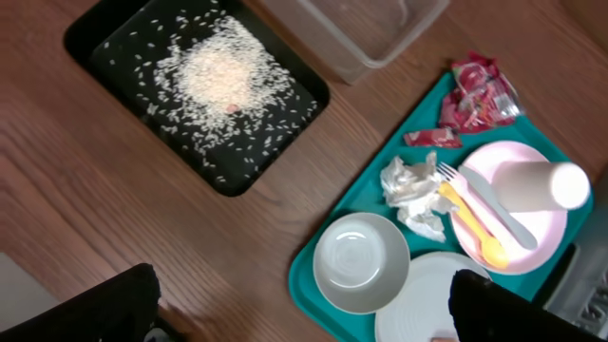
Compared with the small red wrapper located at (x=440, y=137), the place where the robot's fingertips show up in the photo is lower.
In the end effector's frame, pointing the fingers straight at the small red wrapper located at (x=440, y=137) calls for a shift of 7.2 in to the right and 2.7 in down.
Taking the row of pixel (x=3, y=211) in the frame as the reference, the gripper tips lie below it.
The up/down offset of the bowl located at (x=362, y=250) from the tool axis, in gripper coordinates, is 7.9 in down.
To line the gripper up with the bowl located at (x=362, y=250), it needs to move 3.0 in to the right.
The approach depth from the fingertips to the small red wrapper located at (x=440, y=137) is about 12.8 in.
